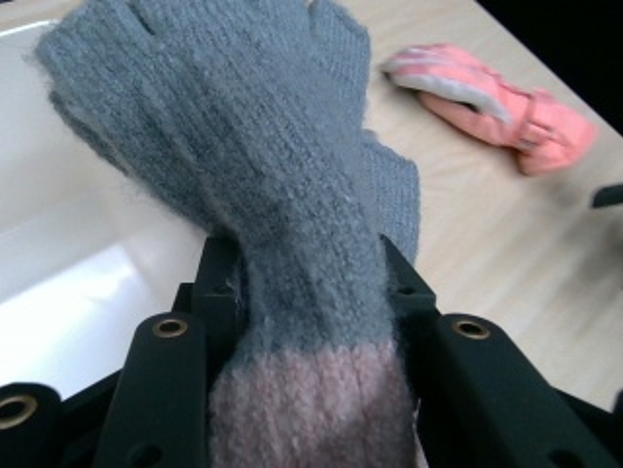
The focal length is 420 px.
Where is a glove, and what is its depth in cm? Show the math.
Position in the image: (511, 117)
Edge pixels: (408, 47), (574, 159)
Size in pixels = √((574 − 408)² + (159 − 47)²) = 200 px
True size ≈ 19.5 cm
Distance = focal length × true size ÷ size in pixels = 420 × 19.5 ÷ 200 = 41.0 cm
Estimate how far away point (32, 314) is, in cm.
27.2
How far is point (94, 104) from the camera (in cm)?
8.7
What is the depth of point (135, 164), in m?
0.090
